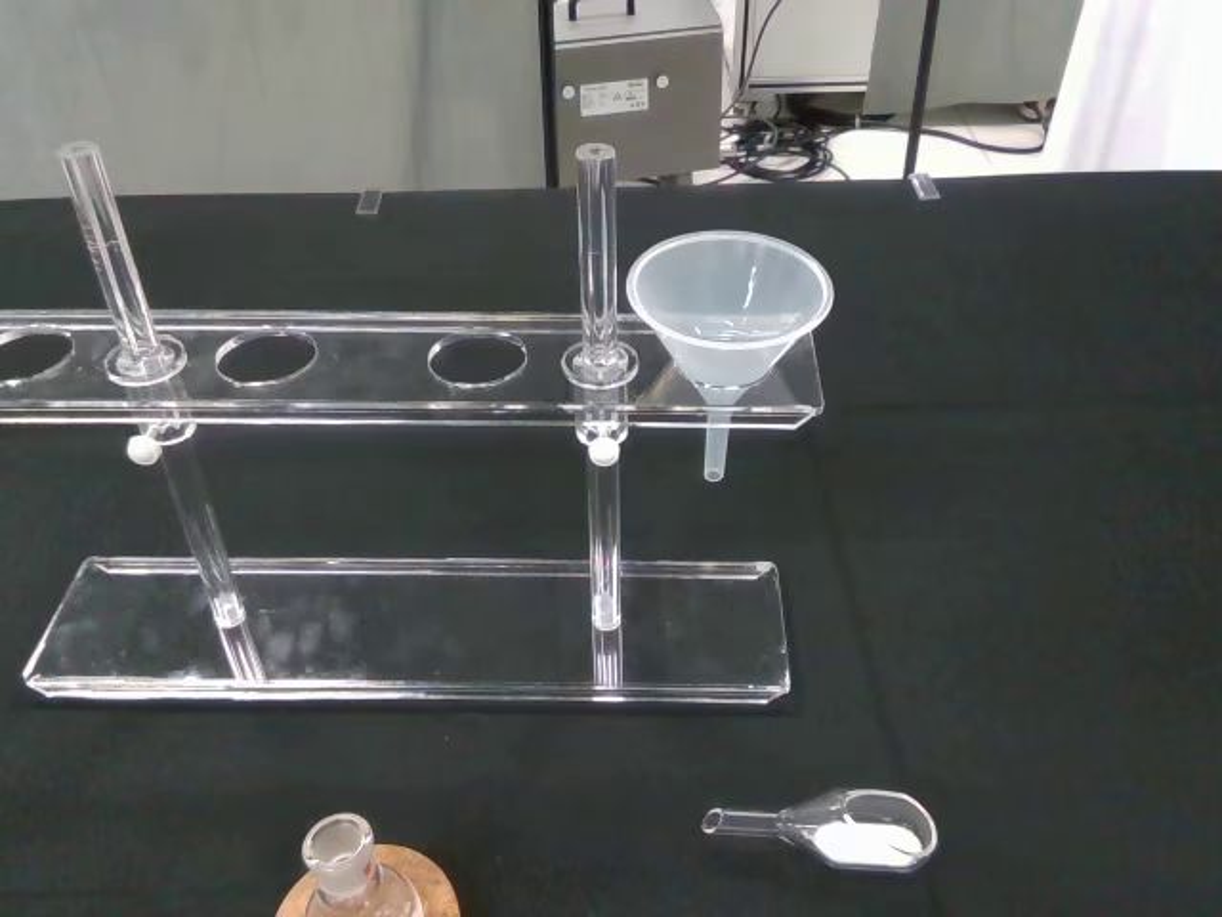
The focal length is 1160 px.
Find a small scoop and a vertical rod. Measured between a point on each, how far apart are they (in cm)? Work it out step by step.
Small scoop: pixel (860, 830), depth ≈ 54.4 cm
Vertical rod: pixel (596, 157), depth ≈ 47.1 cm
Gap across the image ≈ 31.8 cm
Depth gap = 54.4 − 47.1 = 7.3 cm
Total distance = √(gap across the image² + depth gap²) = √(31.8² + 7.3²) = 32.6 cm
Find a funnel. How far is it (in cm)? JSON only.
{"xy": [728, 300], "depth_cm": 53.6}
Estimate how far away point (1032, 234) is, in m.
0.99
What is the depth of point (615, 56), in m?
2.05
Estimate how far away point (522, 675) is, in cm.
62.6
